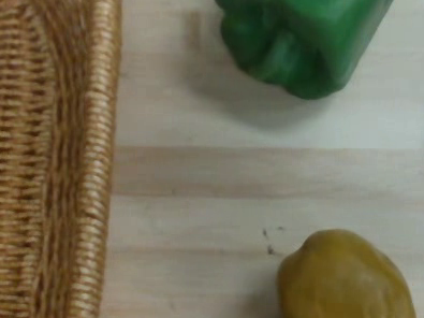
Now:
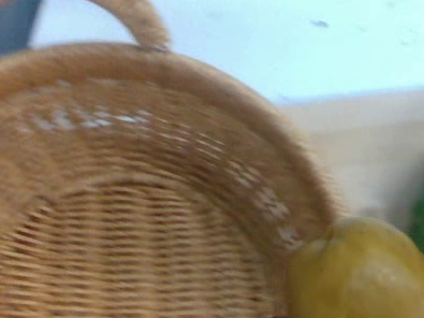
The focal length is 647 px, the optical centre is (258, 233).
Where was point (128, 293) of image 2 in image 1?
out of view
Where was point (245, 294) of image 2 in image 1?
[29, 91]
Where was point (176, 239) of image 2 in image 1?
out of view
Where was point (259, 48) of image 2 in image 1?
out of view
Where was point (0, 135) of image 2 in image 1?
out of view
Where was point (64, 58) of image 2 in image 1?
out of view
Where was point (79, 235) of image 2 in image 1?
out of view
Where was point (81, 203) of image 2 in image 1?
out of view
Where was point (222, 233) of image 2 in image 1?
[14, 20]
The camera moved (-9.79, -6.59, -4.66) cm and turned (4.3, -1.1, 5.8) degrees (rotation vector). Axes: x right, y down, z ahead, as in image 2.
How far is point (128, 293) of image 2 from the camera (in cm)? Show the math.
In image 1: out of view, so can't triangulate
Depth ≈ 36.3 cm
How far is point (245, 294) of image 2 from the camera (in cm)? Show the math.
In image 1: (29, 91)
Lens distortion: small
With the camera's turn undone = (29, 91) rotated by (-4.3, 1.1, -5.8) degrees = (35, 165)
Shift in x = 35 - 245 = -210 px
Pixels from centre = 35 - 258 = -223 px
Depth = (focal length * move right - pixels from centre * move ahead) / shift = (647 * (-9.79) - (-223) * (-4.66)) / (-210) = (-6334.13 - 1039.18) / (-210) = -7373.31 / (-210) = 35.1 cm
